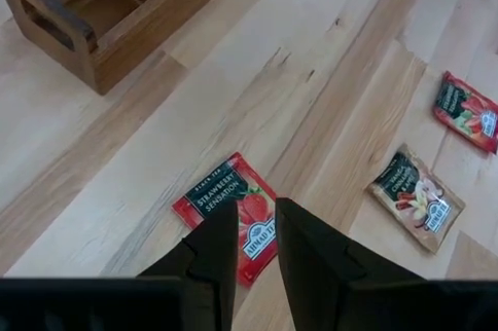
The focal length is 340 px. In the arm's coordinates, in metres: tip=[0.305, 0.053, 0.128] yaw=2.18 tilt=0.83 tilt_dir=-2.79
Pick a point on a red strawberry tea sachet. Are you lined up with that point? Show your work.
Red strawberry tea sachet: at (252, 206)
Spot straight below the gripper: (191, 266)
Gap right in the image ≈ 0.041 m
Gap up in the image ≈ 0.042 m
Image right, in the arm's axes = (cos(yaw), sin(yaw)) = (cos(2.18), sin(2.18)) = (-0.572, 0.820)
Image up, in the arm's axes = (-sin(yaw), cos(yaw)) = (-0.820, -0.572)
Move = gap right × image right + gap up × image up = 0.041 × (-0.572, 0.820) + 0.042 × (-0.820, -0.572) = (-0.058, 0.010) m
Target = tip + move = (0.305, 0.053) + (-0.058, 0.010) = (0.247, 0.063) m
Length of the move = √((-0.058)² + 0.010²) = 0.059 m
Lined up (within 0.02 m)? 0.059 ≥ 0.02, so no
